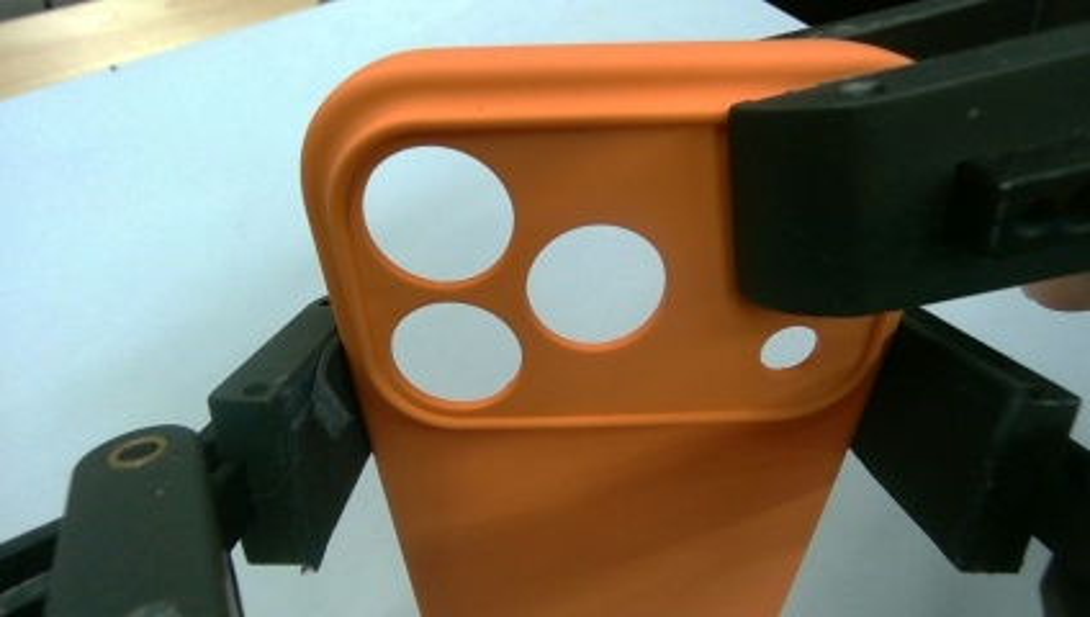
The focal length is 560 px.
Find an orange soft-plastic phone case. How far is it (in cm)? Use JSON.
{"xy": [610, 492], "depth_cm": 8.4}
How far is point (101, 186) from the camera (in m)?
0.239
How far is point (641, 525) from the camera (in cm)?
8.8
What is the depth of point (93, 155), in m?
0.248
